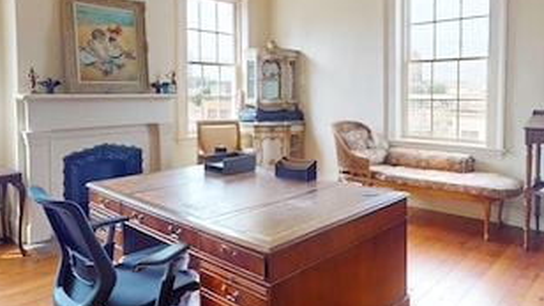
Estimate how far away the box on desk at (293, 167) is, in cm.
257.5
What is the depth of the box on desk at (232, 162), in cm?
274.6
